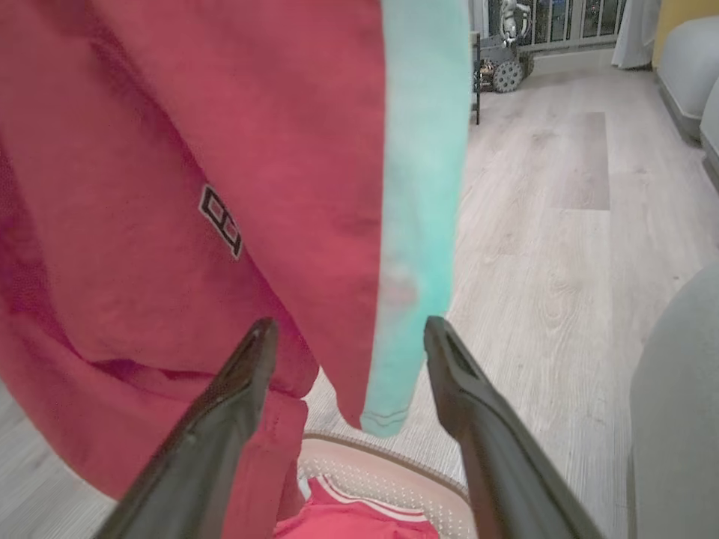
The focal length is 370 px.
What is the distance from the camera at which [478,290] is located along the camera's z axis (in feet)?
3.08

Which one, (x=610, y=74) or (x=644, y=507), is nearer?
(x=644, y=507)

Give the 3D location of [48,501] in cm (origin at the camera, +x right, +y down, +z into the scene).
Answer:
(-60.6, 45.2, 68.7)

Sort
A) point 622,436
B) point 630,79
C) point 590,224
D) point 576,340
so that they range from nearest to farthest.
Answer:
point 622,436
point 576,340
point 590,224
point 630,79

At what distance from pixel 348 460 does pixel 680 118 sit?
1.81 metres

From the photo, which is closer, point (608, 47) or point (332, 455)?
point (332, 455)

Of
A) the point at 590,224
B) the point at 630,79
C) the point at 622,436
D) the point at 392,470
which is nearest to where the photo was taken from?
the point at 392,470

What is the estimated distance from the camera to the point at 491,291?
3.044ft

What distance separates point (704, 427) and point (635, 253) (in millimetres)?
808

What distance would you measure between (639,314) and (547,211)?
50.6cm

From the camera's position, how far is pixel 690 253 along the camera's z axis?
0.91m

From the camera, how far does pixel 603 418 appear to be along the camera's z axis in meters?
0.61

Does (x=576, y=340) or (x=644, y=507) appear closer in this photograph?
(x=644, y=507)

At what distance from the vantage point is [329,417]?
27.50 inches

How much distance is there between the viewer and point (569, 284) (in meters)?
0.90

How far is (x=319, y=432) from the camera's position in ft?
1.63

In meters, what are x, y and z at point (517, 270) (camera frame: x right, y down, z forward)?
(0.407, 0.005, 0.979)

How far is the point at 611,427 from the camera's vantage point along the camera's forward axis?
1.951ft

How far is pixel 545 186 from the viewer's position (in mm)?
1361

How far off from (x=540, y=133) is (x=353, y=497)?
1.90m

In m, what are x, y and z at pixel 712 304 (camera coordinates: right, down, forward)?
(0.330, 0.033, 0.352)

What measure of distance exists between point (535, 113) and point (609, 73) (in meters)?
1.09

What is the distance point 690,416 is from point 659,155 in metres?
1.49
